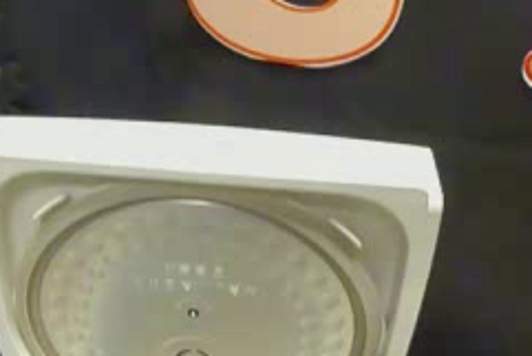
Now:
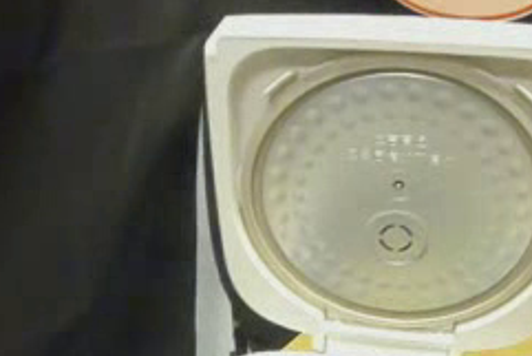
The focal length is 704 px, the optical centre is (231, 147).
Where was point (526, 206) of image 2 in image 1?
[339, 335]
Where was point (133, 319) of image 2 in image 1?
out of view
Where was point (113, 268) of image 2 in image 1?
out of view
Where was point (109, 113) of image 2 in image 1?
out of view
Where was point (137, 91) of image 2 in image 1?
out of view
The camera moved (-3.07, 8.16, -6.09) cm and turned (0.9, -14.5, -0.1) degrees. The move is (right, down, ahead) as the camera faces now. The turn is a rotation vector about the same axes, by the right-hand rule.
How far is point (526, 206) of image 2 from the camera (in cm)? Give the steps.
Match in image 1: (339, 335)
Lens distortion: too large to triangulate
Estimated depth ≈ 39.9 cm
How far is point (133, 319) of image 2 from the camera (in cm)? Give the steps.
Match in image 1: out of view, so can't triangulate
Estimated depth ≈ 114.6 cm
